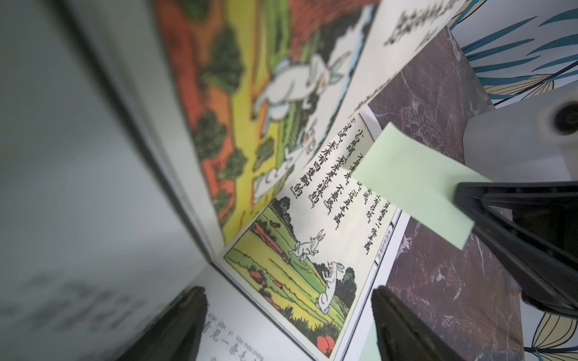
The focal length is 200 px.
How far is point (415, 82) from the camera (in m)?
0.266
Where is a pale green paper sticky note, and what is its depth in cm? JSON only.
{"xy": [402, 169], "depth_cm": 15.9}
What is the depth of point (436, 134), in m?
0.290
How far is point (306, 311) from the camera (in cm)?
13.5
